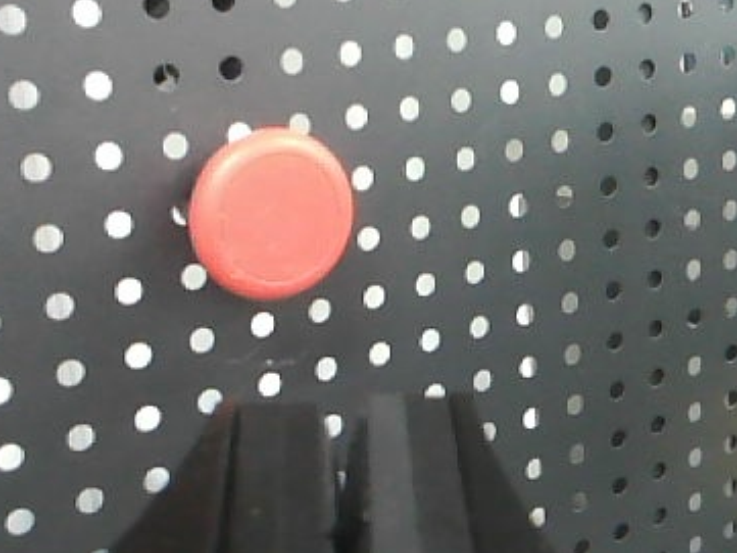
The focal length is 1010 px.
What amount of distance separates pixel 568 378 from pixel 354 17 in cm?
13.2

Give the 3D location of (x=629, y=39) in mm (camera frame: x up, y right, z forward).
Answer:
(70, 77, 295)

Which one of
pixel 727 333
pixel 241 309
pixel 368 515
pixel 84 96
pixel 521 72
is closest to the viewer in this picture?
pixel 368 515

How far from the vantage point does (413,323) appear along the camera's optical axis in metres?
0.282

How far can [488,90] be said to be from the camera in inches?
10.83

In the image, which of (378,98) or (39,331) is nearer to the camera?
(39,331)

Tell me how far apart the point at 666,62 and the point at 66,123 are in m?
0.180

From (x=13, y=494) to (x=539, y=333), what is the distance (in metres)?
0.154

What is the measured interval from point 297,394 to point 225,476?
0.539ft

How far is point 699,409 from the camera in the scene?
34.3 centimetres

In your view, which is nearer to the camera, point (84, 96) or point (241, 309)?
point (84, 96)

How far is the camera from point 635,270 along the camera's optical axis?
0.315 metres

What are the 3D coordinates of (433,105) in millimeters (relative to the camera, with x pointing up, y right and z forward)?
(46, 17, 268)

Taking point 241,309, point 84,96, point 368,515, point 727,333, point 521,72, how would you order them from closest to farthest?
1. point 368,515
2. point 84,96
3. point 241,309
4. point 521,72
5. point 727,333

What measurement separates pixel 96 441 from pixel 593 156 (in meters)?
0.162

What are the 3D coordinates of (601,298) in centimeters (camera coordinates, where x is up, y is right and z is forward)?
(-0.7, 7.1, 31.2)

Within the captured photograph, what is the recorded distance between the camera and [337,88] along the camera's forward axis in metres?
0.252

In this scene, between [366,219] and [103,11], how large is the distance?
8.7 centimetres

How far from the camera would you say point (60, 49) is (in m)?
0.217

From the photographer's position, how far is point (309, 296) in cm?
26.3

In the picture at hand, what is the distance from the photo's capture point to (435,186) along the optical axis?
27.5cm

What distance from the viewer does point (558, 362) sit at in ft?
1.017

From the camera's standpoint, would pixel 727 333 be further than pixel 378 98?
Yes
